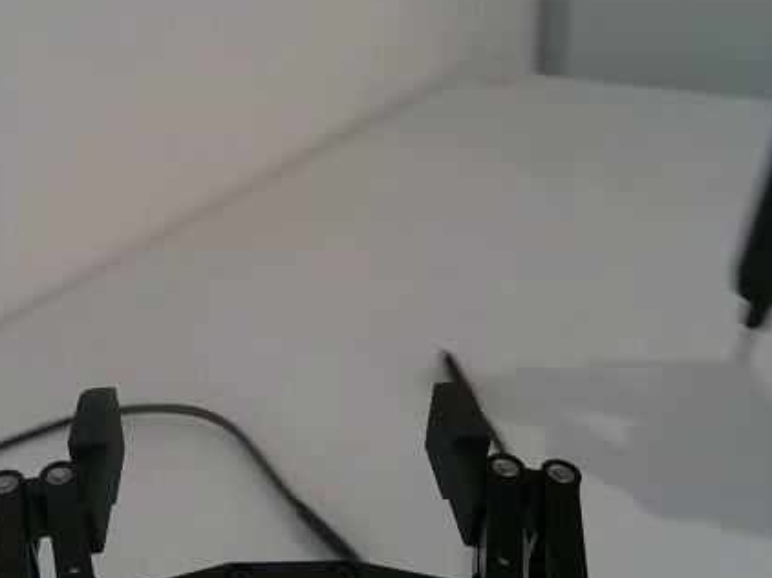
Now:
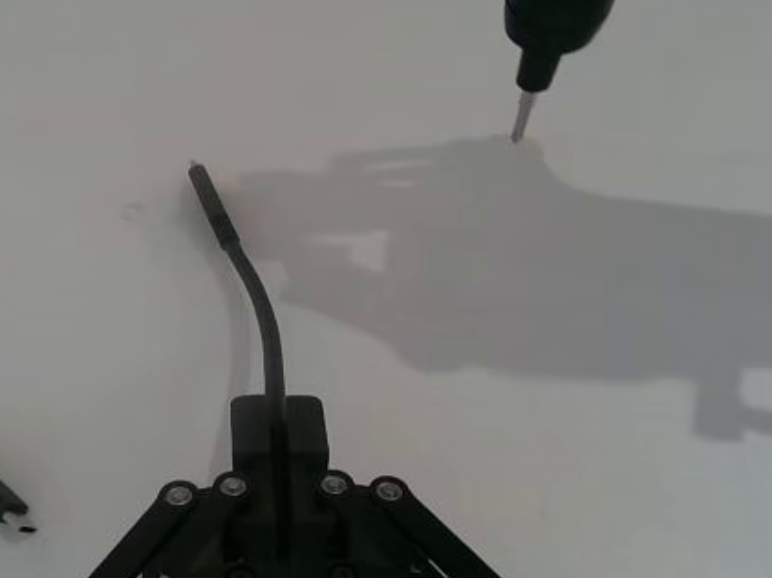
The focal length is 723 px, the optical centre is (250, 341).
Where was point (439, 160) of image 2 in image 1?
[668, 370]
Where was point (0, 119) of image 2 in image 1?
[325, 307]
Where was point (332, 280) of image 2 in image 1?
[580, 447]
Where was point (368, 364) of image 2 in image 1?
[610, 508]
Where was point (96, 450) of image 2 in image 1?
[406, 536]
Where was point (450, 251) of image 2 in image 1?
[677, 437]
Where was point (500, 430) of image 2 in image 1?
[718, 568]
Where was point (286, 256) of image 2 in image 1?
[543, 426]
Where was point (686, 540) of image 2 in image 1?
out of view
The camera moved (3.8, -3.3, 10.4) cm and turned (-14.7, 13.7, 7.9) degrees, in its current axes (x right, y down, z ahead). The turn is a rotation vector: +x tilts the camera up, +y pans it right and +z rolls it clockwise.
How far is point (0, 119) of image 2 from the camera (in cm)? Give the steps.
Same point in image 1: (325, 307)
Lens distortion: small
With the camera's turn undone = (325, 307) rotated by (14.7, -13.7, -7.9) degrees = (131, 115)
Shift in x = 131 − 0 = 131 px
Pixels from centre = 131 − 250 = -119 px
Depth = (focal length × move right − pixels from centre × move ahead) ÷ shift = (723 × 3.8 − (-119) × 10.4) ÷ 131 = (2747.4 − (-1237.6)) ÷ 131 = 3985 ÷ 131 = 30.4 cm
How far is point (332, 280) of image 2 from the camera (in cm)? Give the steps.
Same point in image 1: (580, 447)
Lens distortion: small
With the camera's turn undone = (580, 447) rotated by (14.7, -13.7, -7.9) degrees = (387, 227)
Shift in x = 387 − 332 = 55 px
Pixels from centre = 387 − 250 = 137 px
Depth = (focal length × move right − pixels from centre × move ahead) ÷ shift = (723 × 3.8 − 137 × 10.4) ÷ 55 = (2747.4 − 1424.8) ÷ 55 = 1322.6 ÷ 55 = 24.0 cm
